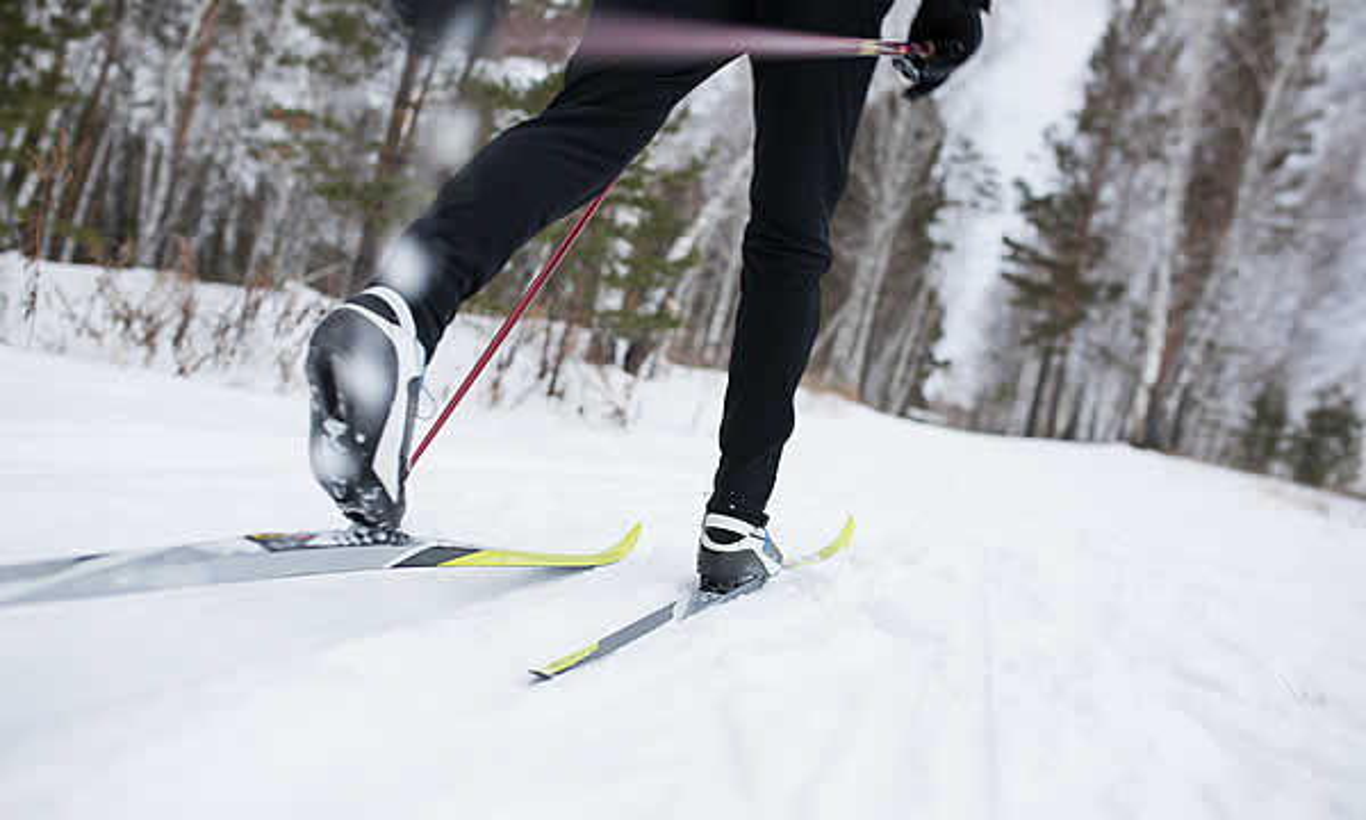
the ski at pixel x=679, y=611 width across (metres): 0.04
